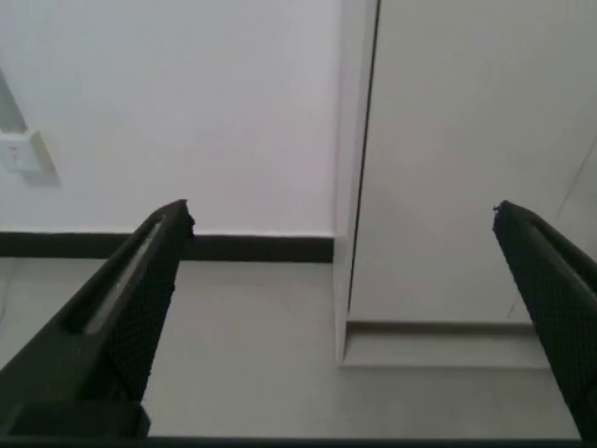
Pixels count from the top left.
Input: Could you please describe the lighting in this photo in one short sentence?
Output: The lighting is rather dim, especially toward the floor.
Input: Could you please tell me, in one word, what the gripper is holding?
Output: Nothing
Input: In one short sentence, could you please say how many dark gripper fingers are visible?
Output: Two dark gripper fingers are visible.
Input: Would point (91, 137) be more than 30 inches from the camera in this shot?
Output: no
